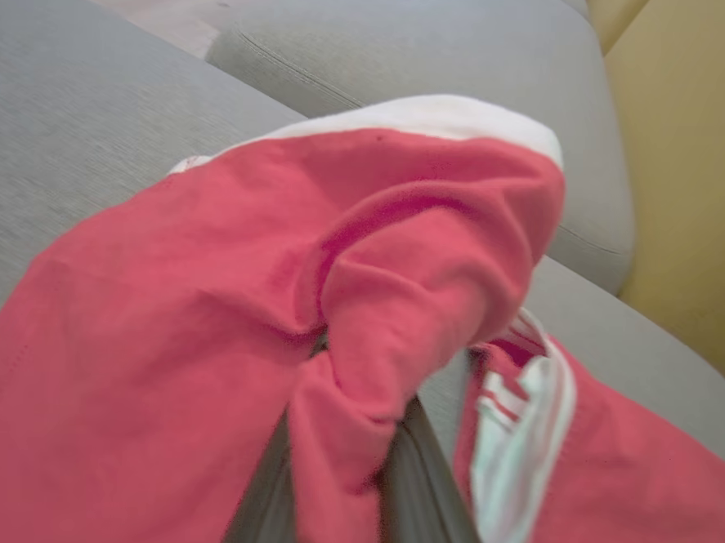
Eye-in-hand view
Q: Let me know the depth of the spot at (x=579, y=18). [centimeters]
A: 117.8 centimeters
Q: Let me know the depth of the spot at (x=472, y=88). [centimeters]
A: 49.9 centimeters
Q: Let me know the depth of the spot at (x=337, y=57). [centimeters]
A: 45.5 centimeters
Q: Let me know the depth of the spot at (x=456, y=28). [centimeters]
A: 62.6 centimeters
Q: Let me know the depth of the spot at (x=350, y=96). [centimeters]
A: 43.6 centimeters
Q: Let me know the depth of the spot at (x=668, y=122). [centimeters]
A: 67.1 centimeters
